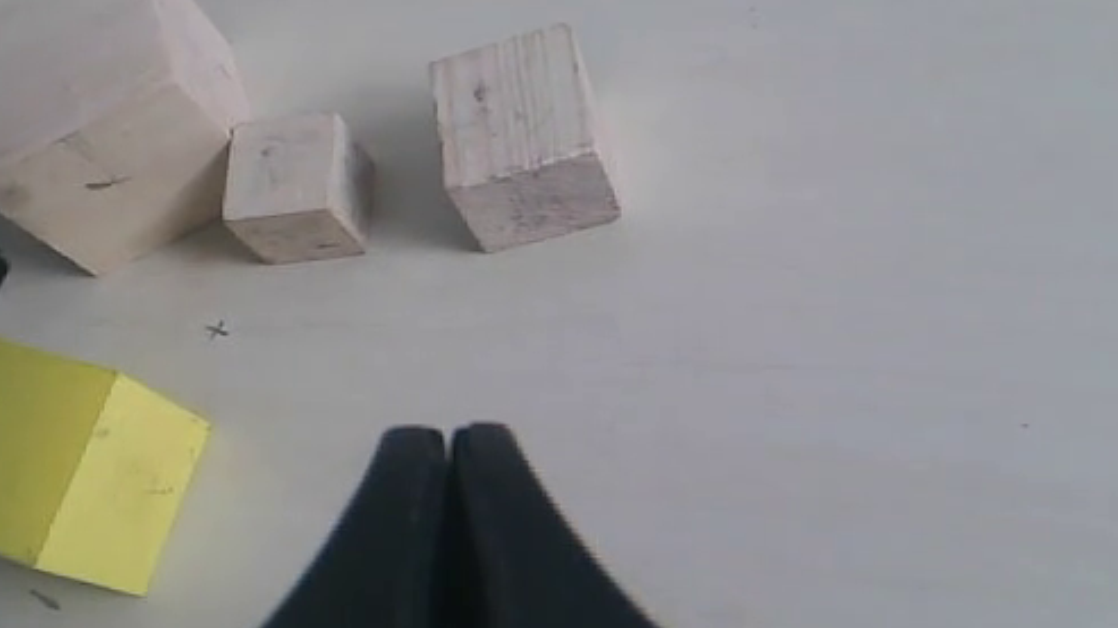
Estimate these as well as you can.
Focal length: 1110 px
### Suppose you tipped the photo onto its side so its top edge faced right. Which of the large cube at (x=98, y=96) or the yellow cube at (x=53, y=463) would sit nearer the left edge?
the yellow cube

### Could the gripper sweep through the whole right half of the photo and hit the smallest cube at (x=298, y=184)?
no

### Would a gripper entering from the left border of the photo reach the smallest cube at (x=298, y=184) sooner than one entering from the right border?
yes

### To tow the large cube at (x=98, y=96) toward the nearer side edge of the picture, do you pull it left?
yes

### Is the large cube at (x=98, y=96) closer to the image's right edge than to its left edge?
no

